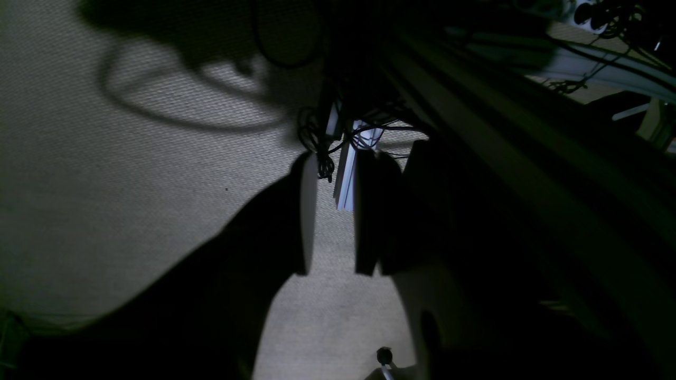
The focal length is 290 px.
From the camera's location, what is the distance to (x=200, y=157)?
0.71 meters

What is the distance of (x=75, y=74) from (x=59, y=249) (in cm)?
61.1

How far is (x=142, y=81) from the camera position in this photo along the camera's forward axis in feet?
1.98

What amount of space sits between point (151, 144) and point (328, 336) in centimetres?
93.4

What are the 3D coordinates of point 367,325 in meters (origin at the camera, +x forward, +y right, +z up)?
(1.126, 0.093, -0.521)

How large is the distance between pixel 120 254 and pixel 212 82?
0.68 m

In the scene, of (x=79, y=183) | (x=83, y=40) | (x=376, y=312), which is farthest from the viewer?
(x=376, y=312)

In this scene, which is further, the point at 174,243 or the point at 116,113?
the point at 174,243

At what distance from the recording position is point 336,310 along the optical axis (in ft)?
3.48

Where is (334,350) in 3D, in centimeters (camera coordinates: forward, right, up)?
(122.1, -4.1, -67.4)

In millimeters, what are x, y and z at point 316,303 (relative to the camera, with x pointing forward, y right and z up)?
(1030, -97, -396)

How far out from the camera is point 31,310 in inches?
41.87

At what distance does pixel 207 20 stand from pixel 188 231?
1.920 feet

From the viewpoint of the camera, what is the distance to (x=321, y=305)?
104.0 cm

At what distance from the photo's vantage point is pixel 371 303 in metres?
1.05

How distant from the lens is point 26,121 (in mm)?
641

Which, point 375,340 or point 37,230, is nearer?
point 37,230

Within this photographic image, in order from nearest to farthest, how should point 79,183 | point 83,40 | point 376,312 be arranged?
point 83,40 → point 79,183 → point 376,312

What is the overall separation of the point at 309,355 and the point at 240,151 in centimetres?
96.8

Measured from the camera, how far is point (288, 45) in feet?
1.89

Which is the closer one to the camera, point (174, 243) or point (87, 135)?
point (87, 135)

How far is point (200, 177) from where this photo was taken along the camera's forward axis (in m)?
0.75

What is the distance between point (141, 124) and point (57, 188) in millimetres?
343
